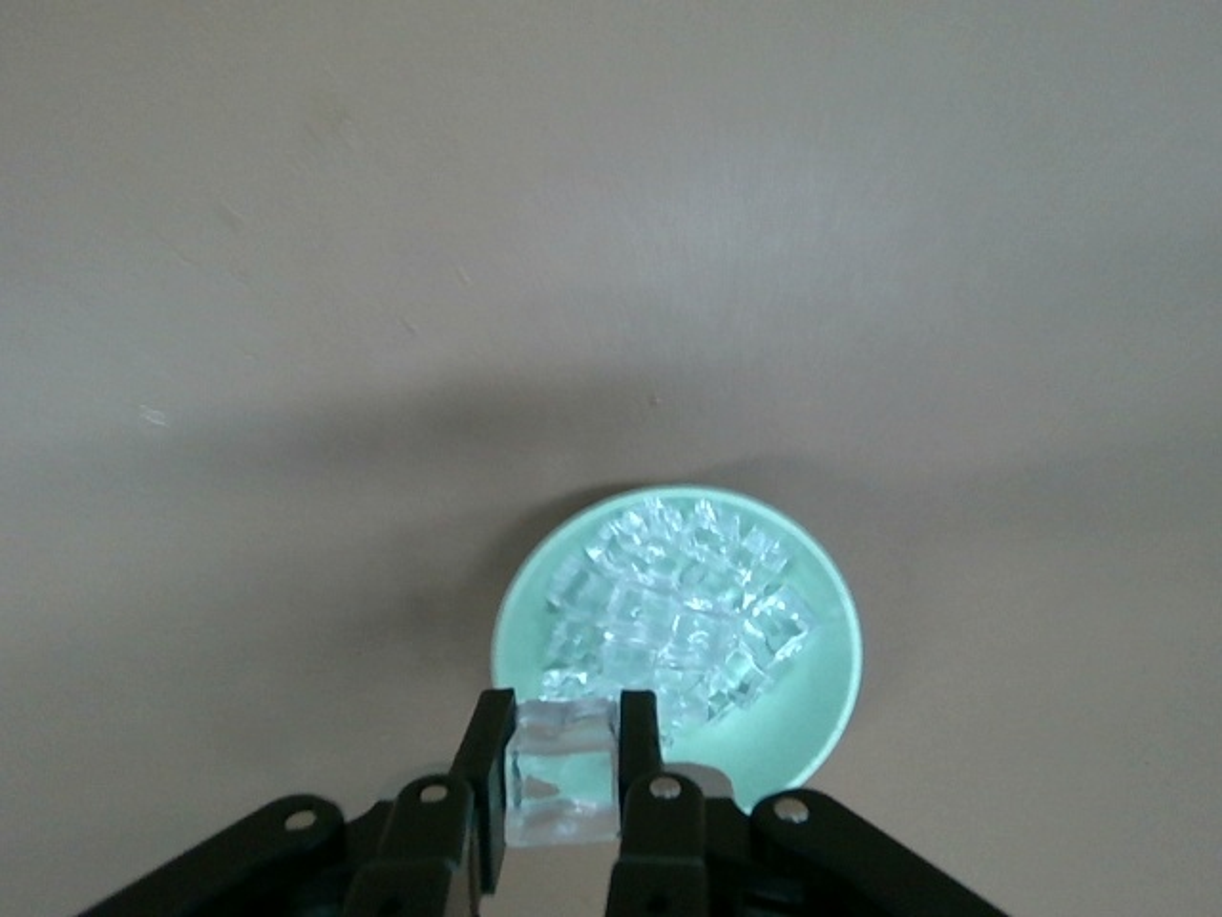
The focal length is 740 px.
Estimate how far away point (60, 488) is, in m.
0.31
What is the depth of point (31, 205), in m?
0.29
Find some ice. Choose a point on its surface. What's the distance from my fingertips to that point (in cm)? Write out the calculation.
Where the fingertips would meet: pixel (566, 730), depth: about 16.4 cm
Ice: pixel (562, 746), depth: about 14.4 cm
Forward = object depth - fingertip depth = 14.4 - 16.4 = -2.0 cm
Right of the fingertips: about 0.0 cm
Down from the fingertips: about -0.4 cm
Distance = sqrt(forward^2 + right^2 + down^2) = sqrt((-2.0)^2 + 0.0^2 + (-0.4)^2) = 2.0 cm
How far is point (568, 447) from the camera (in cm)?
30.7
